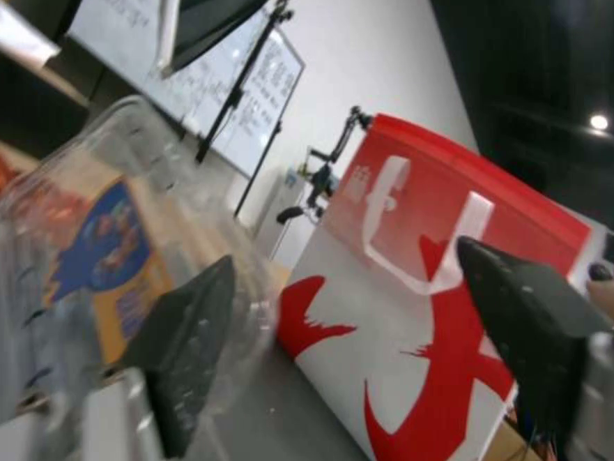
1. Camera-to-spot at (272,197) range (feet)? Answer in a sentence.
The depth of the spot at (272,197) is 10.6ft.
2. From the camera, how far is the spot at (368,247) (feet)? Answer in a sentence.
Seen from the camera, the spot at (368,247) lies at a depth of 1.2ft.
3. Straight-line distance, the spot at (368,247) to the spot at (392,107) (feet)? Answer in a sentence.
Taking depth into account, the spot at (368,247) and the spot at (392,107) are 12.0ft apart.
